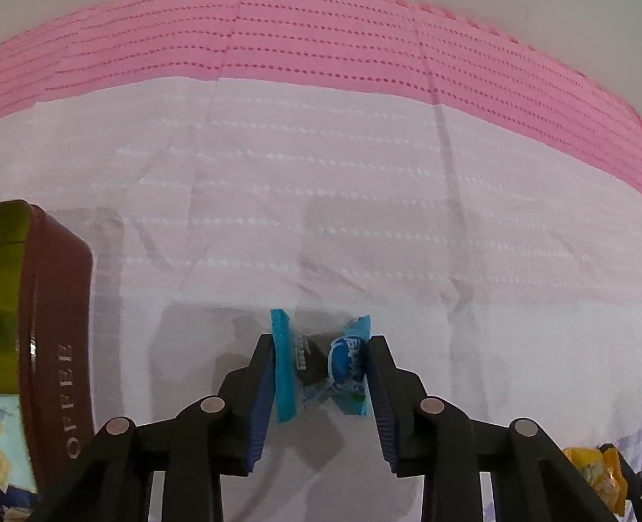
[request] Of the two, point <239, 131> and point <208, 420>, which is closest to the camera?
[reply] Point <208, 420>
[request] What is the Euclidean distance between point <385, 94> and point <287, 327>?
[reply] Approx. 0.155 metres
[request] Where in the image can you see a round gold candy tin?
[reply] Not visible
[request] Where along the depth axis is the brown toffee tin, counting from the camera?
[reply] Approx. 0.093 metres
